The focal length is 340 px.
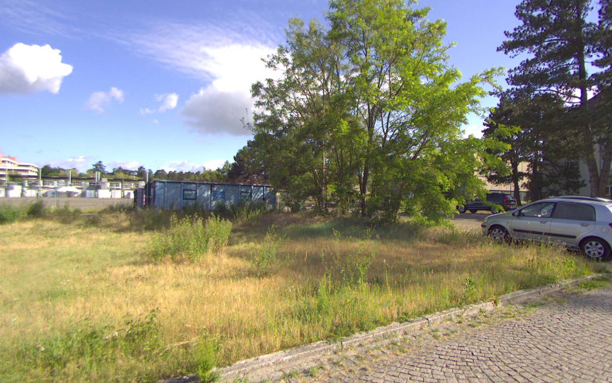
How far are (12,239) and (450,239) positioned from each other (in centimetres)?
1223

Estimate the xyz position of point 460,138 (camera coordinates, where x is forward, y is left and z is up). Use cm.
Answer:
(1090, -501, 165)

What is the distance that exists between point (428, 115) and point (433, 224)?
11.9 feet

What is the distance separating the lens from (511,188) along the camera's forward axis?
52582 millimetres

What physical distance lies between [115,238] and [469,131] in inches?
496

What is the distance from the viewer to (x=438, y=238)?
402 inches

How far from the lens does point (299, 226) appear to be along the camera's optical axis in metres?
11.7

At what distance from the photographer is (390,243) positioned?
30.4 feet

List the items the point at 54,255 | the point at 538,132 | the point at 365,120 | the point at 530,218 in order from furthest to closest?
the point at 538,132 → the point at 365,120 → the point at 530,218 → the point at 54,255

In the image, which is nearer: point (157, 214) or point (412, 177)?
point (412, 177)

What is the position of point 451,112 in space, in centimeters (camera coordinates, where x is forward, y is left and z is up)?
(1028, -445, 231)

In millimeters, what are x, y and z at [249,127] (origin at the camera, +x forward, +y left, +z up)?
(19573, 3205, 3483)

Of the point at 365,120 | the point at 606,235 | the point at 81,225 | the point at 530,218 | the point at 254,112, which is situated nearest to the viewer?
the point at 606,235

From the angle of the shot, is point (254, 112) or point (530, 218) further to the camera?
point (254, 112)

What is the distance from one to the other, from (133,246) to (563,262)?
31.5ft

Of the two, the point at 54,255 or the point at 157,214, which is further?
the point at 157,214

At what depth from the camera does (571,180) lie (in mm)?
45705

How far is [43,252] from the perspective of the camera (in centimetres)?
782

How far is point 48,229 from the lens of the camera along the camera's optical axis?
35.6 ft

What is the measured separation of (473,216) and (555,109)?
12817 mm

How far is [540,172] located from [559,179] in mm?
2998

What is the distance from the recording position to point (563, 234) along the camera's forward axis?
915 cm

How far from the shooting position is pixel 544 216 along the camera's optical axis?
9.55 metres
